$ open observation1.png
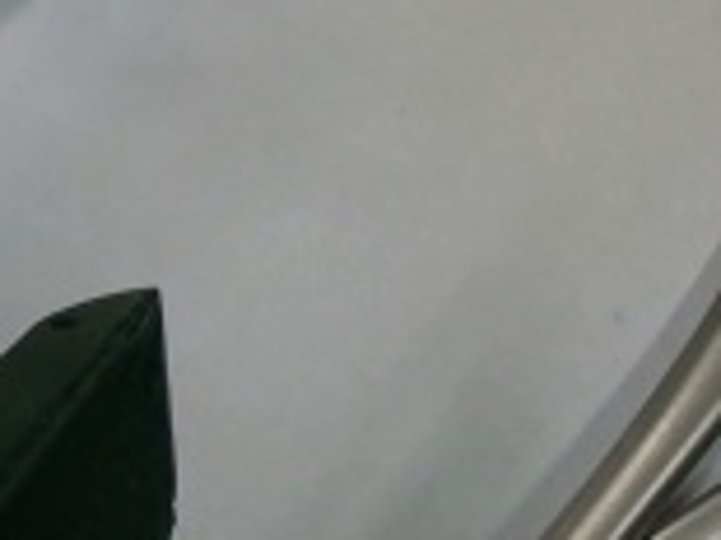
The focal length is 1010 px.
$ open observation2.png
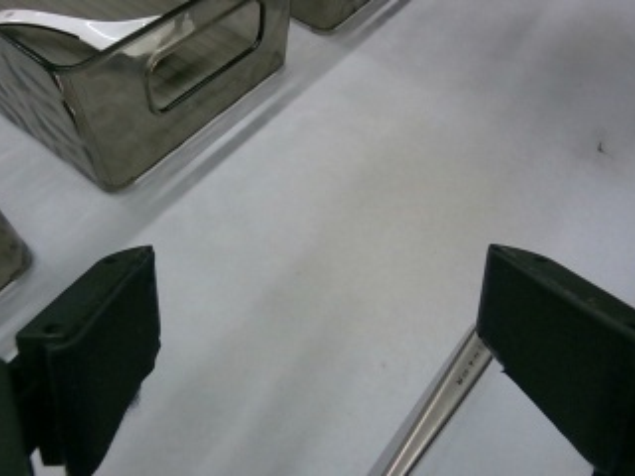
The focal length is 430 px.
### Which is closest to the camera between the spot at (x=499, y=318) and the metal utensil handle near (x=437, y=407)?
the spot at (x=499, y=318)

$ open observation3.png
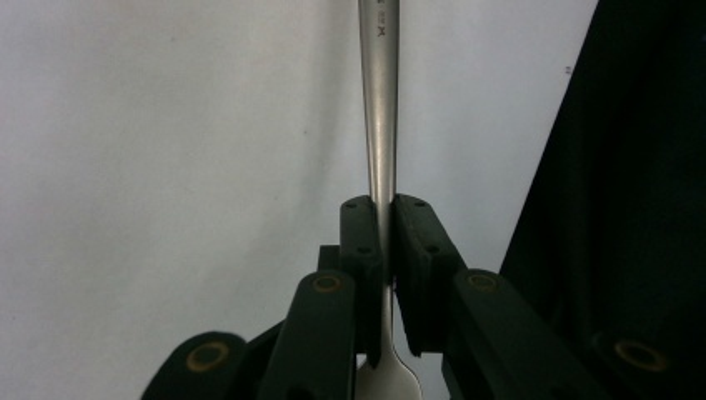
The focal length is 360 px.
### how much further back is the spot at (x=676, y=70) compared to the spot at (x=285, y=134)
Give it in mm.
~57 mm

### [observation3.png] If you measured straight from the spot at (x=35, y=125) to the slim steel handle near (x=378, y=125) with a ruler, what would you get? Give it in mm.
~118 mm

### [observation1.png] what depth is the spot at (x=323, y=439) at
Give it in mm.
~169 mm

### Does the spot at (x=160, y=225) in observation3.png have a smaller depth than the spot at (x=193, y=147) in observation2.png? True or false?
true

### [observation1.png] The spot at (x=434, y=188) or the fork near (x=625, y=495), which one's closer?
the fork near (x=625, y=495)

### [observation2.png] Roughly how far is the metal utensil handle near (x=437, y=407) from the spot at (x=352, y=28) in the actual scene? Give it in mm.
~264 mm

